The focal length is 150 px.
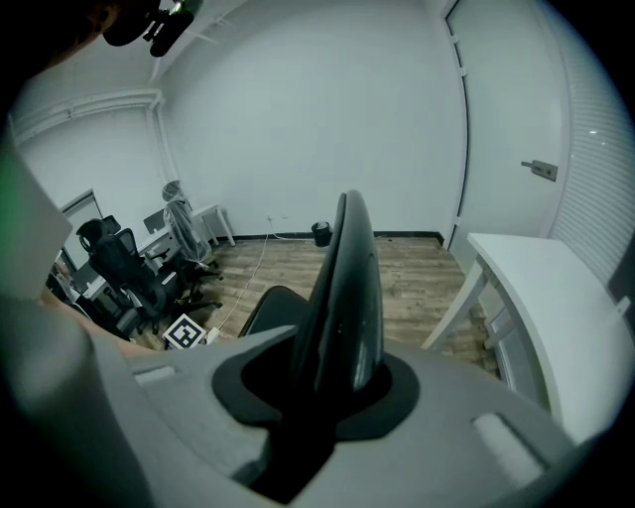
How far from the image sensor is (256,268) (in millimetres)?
1700

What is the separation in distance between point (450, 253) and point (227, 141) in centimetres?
297.5

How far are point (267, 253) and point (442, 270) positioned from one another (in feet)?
6.563

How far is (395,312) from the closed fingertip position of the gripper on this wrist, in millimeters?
1100

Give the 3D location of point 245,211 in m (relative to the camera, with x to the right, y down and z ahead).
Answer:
(-1.084, -0.623, 2.071)

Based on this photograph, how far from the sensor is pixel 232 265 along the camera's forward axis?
6.031 ft

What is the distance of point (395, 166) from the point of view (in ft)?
4.147

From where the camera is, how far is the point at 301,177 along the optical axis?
5.227 ft

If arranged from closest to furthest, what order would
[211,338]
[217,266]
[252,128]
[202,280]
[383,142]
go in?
[211,338] → [383,142] → [252,128] → [202,280] → [217,266]

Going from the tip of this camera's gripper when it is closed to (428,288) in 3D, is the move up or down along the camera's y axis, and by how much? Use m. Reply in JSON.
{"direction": "down", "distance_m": 0.237}

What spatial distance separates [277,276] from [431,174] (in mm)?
1895

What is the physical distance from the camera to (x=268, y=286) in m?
1.422

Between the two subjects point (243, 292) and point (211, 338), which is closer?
point (211, 338)

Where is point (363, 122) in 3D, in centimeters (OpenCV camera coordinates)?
(42.8, -122.7, 110.4)

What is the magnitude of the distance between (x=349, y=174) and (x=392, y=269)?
105.8 centimetres

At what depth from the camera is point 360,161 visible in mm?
1337

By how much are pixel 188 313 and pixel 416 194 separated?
2.563 metres

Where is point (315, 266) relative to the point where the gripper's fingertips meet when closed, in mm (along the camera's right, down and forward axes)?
(-23, 85, 1456)

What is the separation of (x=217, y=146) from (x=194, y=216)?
1.000 metres

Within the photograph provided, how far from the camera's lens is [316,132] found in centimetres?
126.7

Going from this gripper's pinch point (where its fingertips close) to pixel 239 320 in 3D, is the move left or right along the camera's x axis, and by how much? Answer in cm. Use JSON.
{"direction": "left", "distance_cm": 65.0}

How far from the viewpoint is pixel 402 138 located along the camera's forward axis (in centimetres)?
108.4

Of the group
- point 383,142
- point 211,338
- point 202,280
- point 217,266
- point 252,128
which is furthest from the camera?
point 217,266

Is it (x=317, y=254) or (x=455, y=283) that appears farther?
(x=317, y=254)

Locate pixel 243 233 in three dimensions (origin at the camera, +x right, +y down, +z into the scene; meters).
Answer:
(-1.244, -0.330, 2.341)

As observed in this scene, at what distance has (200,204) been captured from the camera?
2203mm

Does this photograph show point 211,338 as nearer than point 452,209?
Yes
